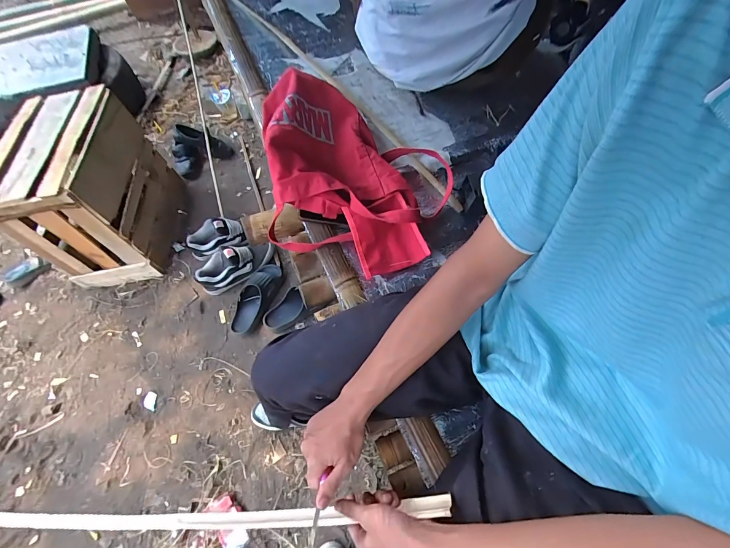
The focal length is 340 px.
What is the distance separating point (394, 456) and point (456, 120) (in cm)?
70.1

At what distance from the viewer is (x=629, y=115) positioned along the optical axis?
202 mm

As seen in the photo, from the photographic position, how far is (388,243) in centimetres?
62.3

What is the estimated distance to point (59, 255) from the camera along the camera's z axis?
1107 millimetres

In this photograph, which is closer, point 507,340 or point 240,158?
point 507,340

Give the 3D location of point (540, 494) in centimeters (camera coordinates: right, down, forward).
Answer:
(19.3, 24.3, 37.8)

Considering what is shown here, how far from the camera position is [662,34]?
17.8 cm

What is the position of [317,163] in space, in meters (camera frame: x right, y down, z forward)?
(-0.088, -0.204, 0.632)

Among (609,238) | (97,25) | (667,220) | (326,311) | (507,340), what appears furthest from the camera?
(97,25)

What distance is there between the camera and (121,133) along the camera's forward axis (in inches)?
46.99

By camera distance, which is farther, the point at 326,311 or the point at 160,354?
the point at 160,354

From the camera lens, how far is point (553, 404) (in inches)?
14.35

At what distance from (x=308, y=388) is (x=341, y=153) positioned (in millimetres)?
435

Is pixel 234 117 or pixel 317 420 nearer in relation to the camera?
pixel 317 420

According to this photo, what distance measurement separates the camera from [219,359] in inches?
41.97

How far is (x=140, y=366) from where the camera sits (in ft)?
3.569

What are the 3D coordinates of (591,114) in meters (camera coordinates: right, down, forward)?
(0.146, -0.103, 0.221)

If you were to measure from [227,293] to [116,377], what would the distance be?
412 mm

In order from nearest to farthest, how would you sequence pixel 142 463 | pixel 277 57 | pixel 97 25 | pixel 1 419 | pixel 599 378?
pixel 599 378 < pixel 277 57 < pixel 142 463 < pixel 1 419 < pixel 97 25

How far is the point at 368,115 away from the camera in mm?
770

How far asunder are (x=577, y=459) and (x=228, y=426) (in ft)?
2.980

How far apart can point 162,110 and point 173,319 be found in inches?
45.50

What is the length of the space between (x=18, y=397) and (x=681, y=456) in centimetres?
159.8
